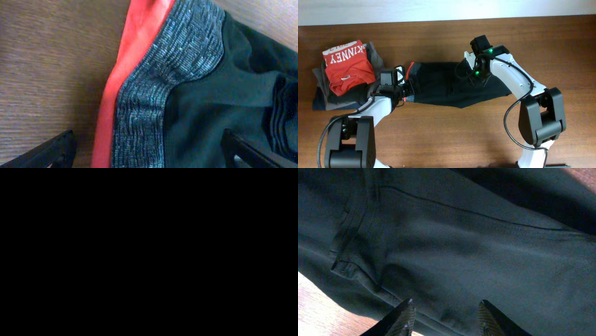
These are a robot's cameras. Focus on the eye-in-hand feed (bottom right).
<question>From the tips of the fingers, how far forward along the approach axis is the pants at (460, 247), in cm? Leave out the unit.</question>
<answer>6.9</answer>
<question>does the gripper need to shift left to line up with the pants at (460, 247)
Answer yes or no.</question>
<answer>no</answer>
